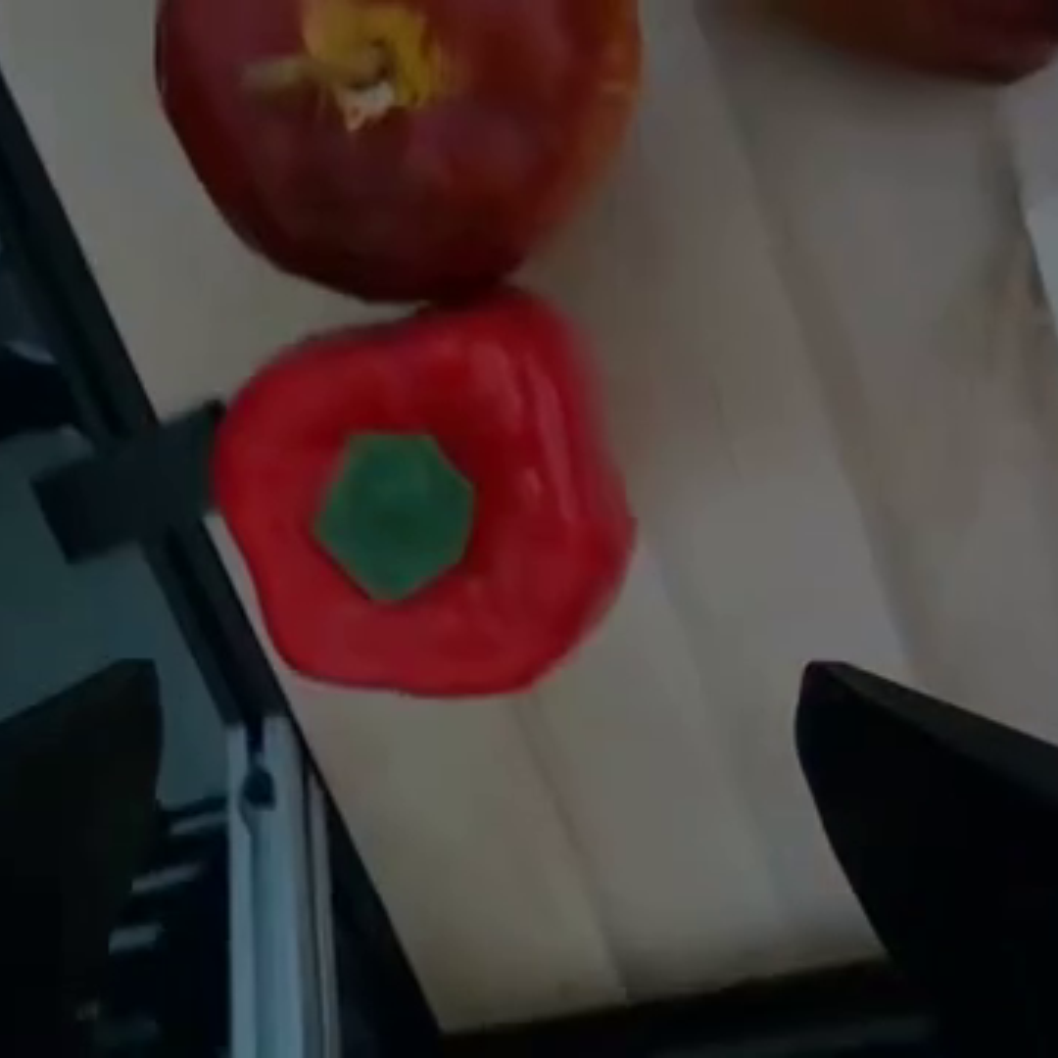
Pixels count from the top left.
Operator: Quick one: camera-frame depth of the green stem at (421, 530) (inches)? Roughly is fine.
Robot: 6 inches
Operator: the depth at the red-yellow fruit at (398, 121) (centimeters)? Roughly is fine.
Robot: 13 centimeters
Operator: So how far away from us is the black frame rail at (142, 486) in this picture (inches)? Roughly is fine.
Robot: 9 inches
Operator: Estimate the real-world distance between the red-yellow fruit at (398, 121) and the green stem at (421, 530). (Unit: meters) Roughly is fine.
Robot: 0.06 meters
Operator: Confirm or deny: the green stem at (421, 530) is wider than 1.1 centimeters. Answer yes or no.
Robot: Yes
